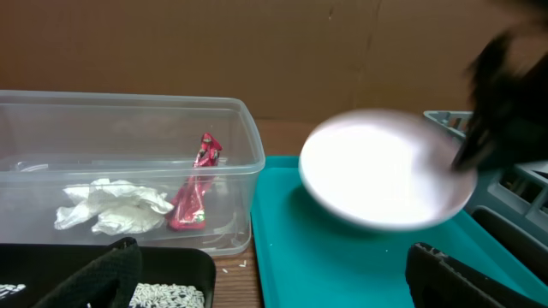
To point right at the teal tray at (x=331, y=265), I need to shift 62 mm right and 168 mm down.
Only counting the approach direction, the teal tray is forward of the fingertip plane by 146 mm.
